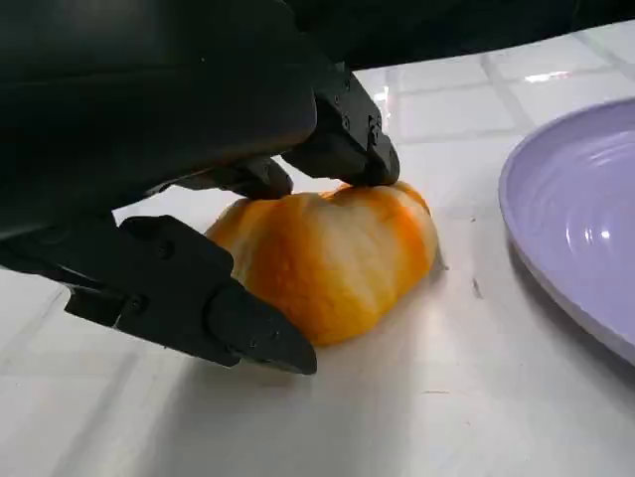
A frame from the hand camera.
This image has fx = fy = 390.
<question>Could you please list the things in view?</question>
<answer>Black gripper, bread roll, lavender plate, white tabletop</answer>
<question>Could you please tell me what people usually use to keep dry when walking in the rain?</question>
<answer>An umbrella or a raincoat</answer>
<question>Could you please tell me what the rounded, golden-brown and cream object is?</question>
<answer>It looks like a bread roll.</answer>
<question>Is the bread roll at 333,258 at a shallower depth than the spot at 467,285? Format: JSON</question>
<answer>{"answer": true}</answer>
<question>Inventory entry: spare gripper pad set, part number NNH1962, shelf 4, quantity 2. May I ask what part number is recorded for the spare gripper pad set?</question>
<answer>NNH1962</answer>
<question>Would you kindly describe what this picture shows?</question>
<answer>A black robotic gripper is closing around a bread roll on a white surface, with a lavender plate off to the right.</answer>
